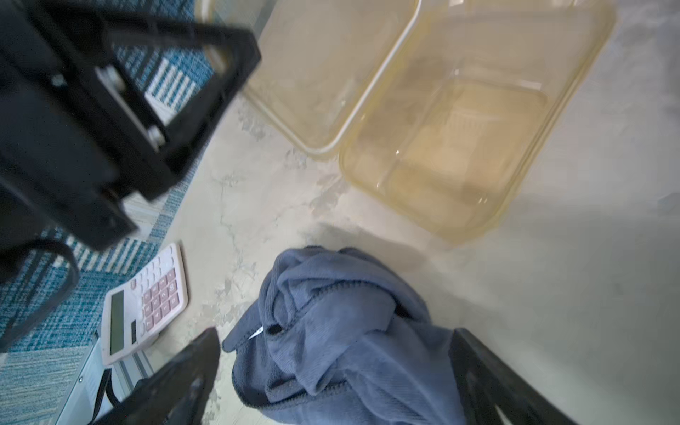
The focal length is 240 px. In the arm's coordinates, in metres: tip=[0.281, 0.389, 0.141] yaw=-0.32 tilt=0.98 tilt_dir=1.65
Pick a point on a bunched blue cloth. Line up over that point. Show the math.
Bunched blue cloth: at (349, 294)
Spot straight below the gripper: (390, 338)
Error right in the image ≈ -0.025 m
Error up in the image ≈ 0.024 m
Image right, in the arm's axes = (cos(yaw), sin(yaw)) = (cos(-0.32), sin(-0.32)) = (0.949, -0.315)
Image up, in the arm's axes = (-sin(yaw), cos(yaw)) = (0.315, 0.949)
Move = error right · image right + error up · image up = -0.025 · (0.949, -0.315) + 0.024 · (0.315, 0.949) = (-0.016, 0.031) m
New position = tip + move = (0.281, 0.389) + (-0.016, 0.031) = (0.265, 0.420) m
Distance to move = √((-0.016)² + 0.031²) = 0.035 m
Already lined up (within 0.02 m)? 0.035 ≥ 0.02, so no
